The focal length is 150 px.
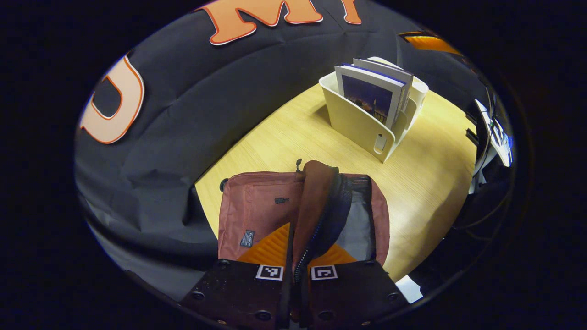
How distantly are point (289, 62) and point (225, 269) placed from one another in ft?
1.731

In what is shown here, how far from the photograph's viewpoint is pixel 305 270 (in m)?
0.070

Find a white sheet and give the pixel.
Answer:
[410, 288]

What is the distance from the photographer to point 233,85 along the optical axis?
31.8 centimetres

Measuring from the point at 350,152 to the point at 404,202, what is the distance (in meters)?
0.222

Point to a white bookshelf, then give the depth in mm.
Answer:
(357, 124), 314 mm

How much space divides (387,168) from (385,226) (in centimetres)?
18.1

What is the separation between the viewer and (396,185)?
313mm

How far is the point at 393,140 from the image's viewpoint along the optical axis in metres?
0.255

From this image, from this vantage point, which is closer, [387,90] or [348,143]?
[387,90]

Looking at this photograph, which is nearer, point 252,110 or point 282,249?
point 282,249

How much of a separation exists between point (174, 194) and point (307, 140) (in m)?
0.577

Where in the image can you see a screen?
[497, 132]

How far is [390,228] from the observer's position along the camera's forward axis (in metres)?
0.274

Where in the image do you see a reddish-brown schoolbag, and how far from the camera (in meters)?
[257,210], 0.316 meters

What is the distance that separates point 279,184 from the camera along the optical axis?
33.9 centimetres

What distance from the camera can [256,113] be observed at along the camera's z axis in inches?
18.46

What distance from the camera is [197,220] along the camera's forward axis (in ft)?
1.521

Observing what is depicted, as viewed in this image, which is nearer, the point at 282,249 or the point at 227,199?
the point at 282,249

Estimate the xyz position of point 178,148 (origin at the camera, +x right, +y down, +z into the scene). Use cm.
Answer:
(-36.6, -6.9, 36.1)

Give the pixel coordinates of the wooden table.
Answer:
(284, 132)

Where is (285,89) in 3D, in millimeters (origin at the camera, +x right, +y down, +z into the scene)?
(-26, -313, 454)
